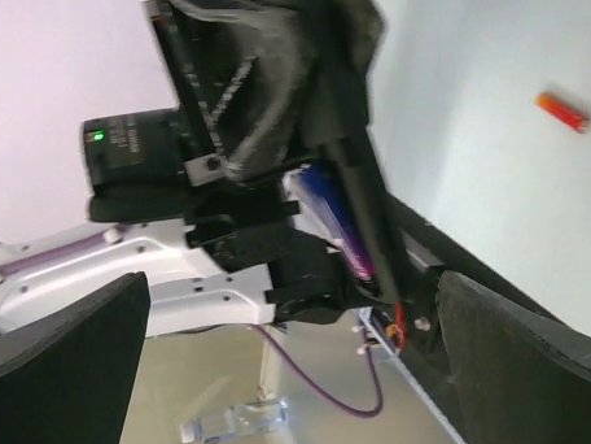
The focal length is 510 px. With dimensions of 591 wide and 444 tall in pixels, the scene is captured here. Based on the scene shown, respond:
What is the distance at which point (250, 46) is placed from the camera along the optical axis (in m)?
0.170

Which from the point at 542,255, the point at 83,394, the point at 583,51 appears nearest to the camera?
the point at 83,394

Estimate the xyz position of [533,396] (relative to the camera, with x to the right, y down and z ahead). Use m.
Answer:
(0.042, 0.031, 0.089)

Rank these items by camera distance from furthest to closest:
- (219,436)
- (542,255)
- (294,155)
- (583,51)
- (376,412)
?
1. (219,436)
2. (376,412)
3. (542,255)
4. (583,51)
5. (294,155)

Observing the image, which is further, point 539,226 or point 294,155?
point 539,226

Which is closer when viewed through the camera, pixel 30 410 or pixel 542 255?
pixel 30 410

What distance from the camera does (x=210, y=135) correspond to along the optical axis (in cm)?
21.5

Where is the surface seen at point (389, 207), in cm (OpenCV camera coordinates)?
(2.9, -0.5, 15.4)

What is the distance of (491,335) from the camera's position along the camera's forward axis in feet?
0.351

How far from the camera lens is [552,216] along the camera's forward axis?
1.198ft

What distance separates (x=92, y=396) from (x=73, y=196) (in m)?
0.684

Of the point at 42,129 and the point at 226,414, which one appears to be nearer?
the point at 42,129

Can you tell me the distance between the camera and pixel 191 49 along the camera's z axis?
0.207 meters

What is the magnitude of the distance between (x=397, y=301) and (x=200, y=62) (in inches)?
4.88

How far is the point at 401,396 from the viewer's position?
1.831 ft

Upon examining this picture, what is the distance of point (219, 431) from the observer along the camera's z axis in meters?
0.861

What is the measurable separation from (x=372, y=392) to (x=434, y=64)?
0.386m

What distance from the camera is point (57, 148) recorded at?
692mm

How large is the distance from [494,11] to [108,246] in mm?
353

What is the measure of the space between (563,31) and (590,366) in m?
0.342

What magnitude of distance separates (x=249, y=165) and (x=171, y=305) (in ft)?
0.969

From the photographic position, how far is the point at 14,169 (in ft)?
2.256

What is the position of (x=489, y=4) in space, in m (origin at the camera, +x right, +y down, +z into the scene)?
(0.159, -0.178, 0.412)
